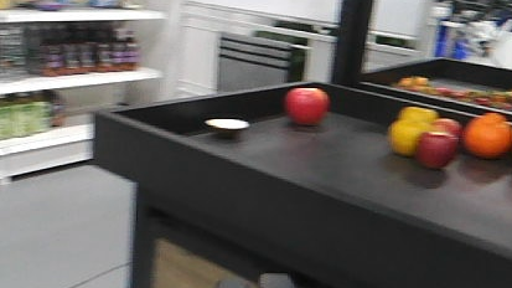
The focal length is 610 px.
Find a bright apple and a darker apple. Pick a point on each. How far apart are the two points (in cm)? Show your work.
Bright apple: at (305, 104), depth ≈ 136.5 cm
Darker apple: at (436, 147), depth ≈ 115.4 cm
Offset in the image plane ≈ 24.9 cm
Depth offset = 136.5 - 115.4 = 21.1 cm
Total distance = √(offset in the image plane² + depth offset²) = √(24.9² + 21.1²) = 32.6 cm
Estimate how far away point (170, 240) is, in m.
1.094
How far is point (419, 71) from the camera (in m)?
2.052
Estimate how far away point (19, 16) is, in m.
2.546
